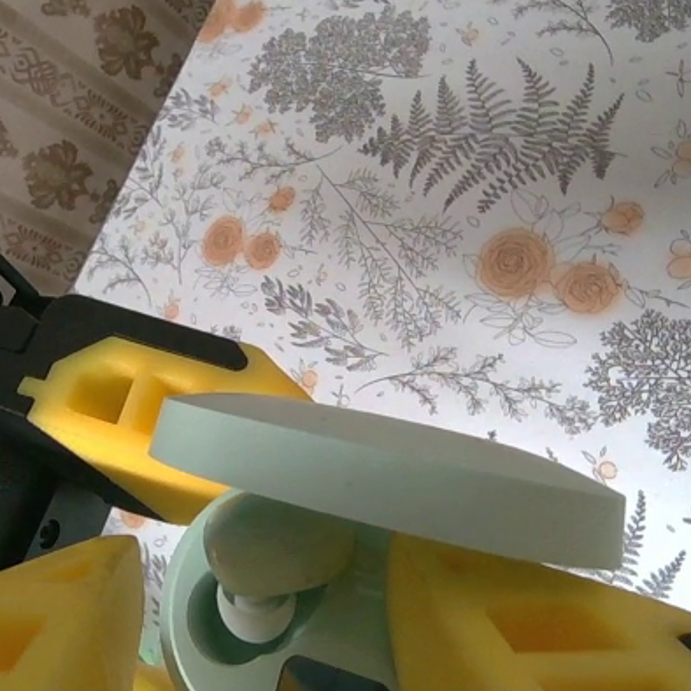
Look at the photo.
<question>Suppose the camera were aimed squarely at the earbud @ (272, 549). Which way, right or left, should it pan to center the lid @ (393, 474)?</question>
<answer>right</answer>
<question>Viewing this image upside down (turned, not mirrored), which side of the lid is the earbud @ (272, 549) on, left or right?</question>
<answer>right</answer>
